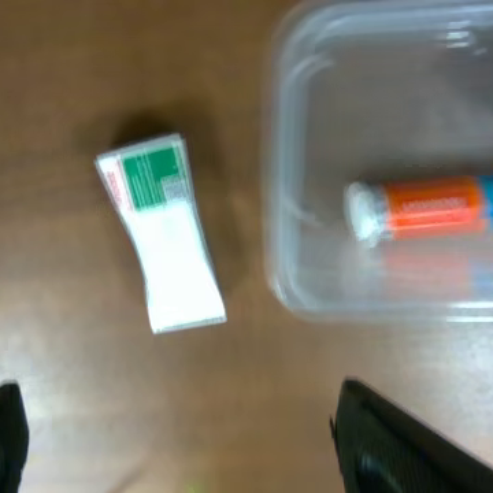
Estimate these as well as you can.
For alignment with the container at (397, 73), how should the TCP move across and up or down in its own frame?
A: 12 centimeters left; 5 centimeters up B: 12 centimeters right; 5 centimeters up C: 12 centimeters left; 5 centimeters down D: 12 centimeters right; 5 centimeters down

B: 12 centimeters right; 5 centimeters up

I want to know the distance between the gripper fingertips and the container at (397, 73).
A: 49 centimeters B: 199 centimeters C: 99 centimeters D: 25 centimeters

D: 25 centimeters

